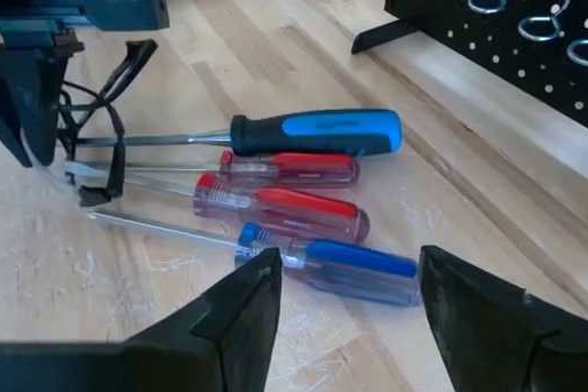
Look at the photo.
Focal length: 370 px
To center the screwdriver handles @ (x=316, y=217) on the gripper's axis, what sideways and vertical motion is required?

Go 9 millimetres to the left and 29 millimetres down.

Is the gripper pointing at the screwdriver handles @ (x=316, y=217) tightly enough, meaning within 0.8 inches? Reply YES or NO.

NO.

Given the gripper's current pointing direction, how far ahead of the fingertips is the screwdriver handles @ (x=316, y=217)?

About 106 millimetres along the axis.

